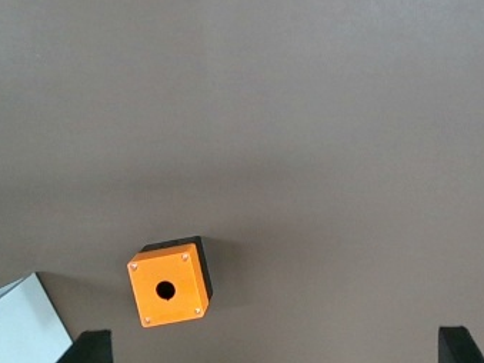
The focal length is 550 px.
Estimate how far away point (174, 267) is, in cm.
61.3
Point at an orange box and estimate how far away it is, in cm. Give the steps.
Position in the image: (169, 273)
Edge pixels: (163, 243), (177, 321)
Size in the image = √((177 - 163)² + (321 - 243)²) = 79 px
Actual size ≈ 8.8 cm
Depth = focal length × actual size / size in the image = 550 × 8.8 / 79 = 61.3 cm
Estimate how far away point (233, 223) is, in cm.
67.0
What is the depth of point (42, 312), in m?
0.654
